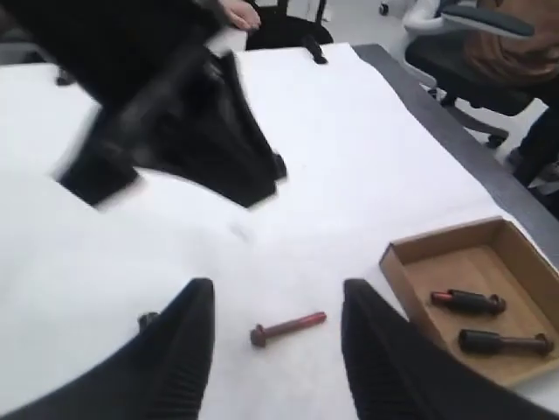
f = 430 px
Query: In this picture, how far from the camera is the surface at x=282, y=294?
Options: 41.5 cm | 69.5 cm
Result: 41.5 cm
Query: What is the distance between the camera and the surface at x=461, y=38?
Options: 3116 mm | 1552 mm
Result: 1552 mm
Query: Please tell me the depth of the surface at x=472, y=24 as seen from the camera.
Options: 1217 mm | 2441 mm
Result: 1217 mm
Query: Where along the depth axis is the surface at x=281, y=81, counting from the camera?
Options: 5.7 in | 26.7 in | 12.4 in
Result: 26.7 in
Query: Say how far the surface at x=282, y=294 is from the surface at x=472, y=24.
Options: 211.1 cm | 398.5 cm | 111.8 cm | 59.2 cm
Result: 111.8 cm
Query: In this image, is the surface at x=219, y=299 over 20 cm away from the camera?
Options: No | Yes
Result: Yes
